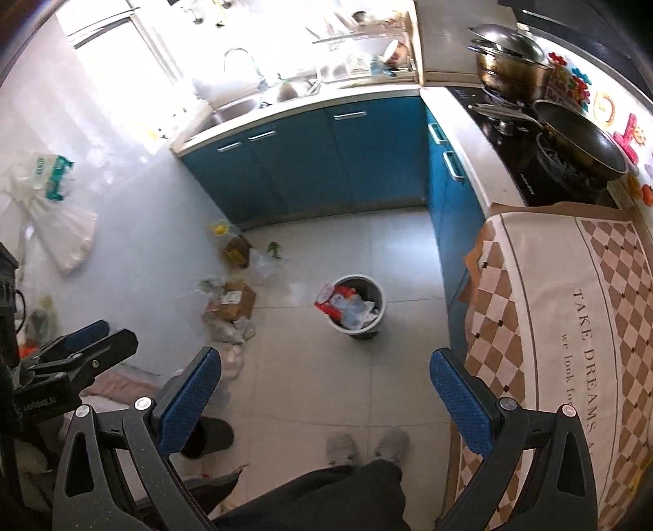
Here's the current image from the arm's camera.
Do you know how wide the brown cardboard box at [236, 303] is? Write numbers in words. eighteen centimetres
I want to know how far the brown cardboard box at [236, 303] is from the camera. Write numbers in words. one hundred twenty-five centimetres
